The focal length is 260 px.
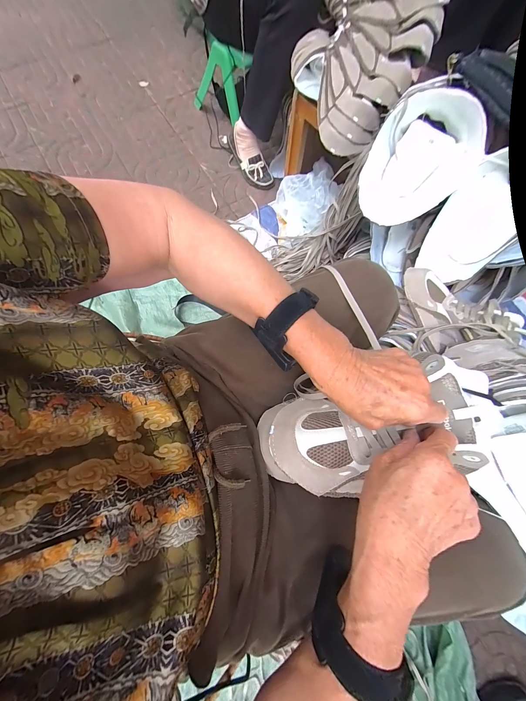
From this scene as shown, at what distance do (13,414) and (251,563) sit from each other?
26.3 cm

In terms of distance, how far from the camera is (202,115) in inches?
43.73

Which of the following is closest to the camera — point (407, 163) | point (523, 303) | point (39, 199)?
point (39, 199)

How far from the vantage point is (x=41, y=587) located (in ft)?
0.46

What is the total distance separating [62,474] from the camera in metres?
0.16

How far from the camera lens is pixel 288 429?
0.30m

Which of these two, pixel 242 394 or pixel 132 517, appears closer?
pixel 132 517

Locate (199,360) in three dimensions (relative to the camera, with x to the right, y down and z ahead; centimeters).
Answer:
(-8.7, 1.4, 36.2)

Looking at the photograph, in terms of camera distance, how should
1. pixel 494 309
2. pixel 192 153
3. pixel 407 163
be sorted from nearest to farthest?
pixel 494 309 → pixel 407 163 → pixel 192 153

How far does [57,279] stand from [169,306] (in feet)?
2.19

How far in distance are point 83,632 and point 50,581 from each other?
0.106 feet

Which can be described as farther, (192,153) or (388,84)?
(192,153)

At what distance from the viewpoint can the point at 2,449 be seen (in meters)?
0.15

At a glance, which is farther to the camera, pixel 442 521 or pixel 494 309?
pixel 494 309

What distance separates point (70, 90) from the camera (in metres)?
1.07

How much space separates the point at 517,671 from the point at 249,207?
1.45 m

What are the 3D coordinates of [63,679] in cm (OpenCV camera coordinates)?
(-10.2, 16.8, 13.4)

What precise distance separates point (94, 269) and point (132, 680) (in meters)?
0.26

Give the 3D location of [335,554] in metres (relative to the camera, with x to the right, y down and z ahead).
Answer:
(0.079, 0.224, 0.288)

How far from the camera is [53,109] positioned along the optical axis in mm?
1044

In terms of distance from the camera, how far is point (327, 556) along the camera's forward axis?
0.29 meters

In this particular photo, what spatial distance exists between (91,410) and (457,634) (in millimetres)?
852

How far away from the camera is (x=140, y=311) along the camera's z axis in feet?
2.68
